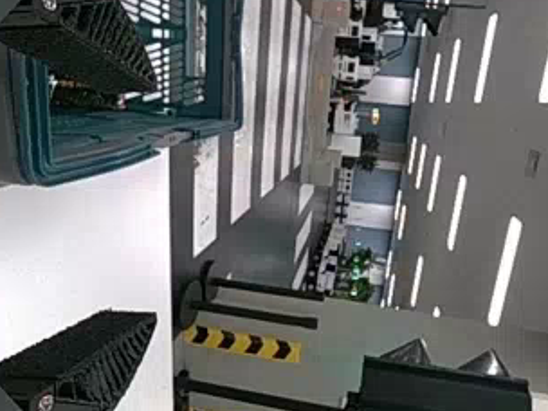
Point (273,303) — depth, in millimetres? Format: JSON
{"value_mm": 3162}
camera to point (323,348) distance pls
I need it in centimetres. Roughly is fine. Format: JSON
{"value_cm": 258}
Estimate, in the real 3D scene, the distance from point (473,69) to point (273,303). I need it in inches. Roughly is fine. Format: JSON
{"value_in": 216}
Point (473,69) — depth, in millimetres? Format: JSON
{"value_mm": 6256}
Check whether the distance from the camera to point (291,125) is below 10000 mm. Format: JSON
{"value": true}
